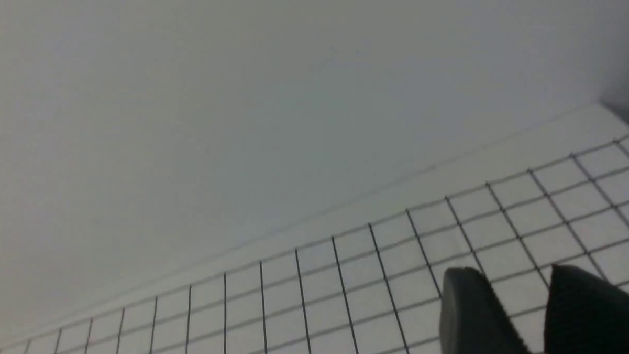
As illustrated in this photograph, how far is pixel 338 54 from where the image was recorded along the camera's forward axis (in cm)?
43.9

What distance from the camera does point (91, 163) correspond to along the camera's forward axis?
476mm

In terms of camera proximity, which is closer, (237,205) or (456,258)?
(456,258)

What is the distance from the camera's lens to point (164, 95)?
1.434 ft

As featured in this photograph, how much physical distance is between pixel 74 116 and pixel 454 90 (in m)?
0.368

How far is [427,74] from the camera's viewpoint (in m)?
0.474

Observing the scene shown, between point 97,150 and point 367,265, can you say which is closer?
point 97,150

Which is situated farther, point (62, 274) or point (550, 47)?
point (62, 274)

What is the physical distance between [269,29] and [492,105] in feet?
0.861

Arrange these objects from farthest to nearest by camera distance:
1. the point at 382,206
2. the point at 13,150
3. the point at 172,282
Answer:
the point at 172,282 > the point at 382,206 > the point at 13,150

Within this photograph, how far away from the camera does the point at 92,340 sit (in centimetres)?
60.2

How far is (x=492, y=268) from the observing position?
1.526 feet

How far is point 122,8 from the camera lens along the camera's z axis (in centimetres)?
37.6

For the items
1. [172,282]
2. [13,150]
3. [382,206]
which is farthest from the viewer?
[172,282]

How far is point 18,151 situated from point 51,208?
0.082 metres

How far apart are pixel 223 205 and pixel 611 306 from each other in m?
0.494

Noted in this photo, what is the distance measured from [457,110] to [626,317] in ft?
1.485

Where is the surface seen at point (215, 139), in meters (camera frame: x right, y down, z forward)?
(-0.100, -0.038, 0.484)

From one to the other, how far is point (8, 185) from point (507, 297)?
49.5cm

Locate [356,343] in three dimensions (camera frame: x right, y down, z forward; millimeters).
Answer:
(42, 165, 466)

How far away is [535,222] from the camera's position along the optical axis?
1.575ft

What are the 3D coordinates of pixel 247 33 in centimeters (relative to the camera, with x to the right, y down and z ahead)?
(-5.6, -12.2, 40.9)

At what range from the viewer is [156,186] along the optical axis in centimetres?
51.4
